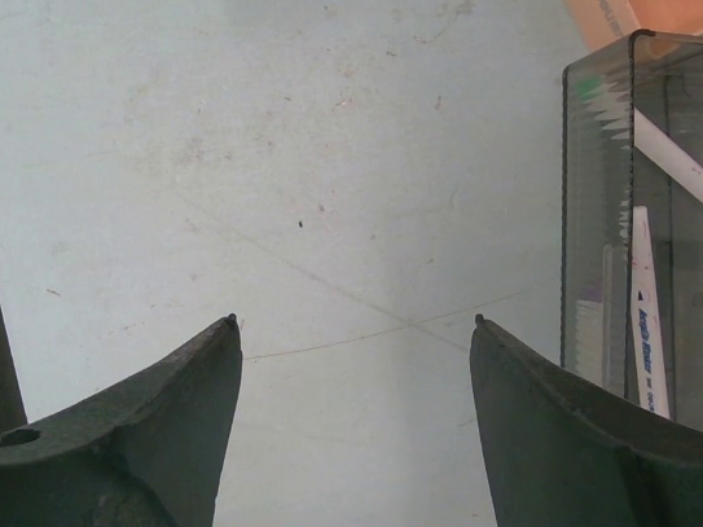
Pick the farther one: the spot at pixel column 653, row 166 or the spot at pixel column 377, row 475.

spot at pixel column 377, row 475

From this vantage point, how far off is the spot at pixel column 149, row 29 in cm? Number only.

28.1

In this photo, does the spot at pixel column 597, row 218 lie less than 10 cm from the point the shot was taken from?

nope

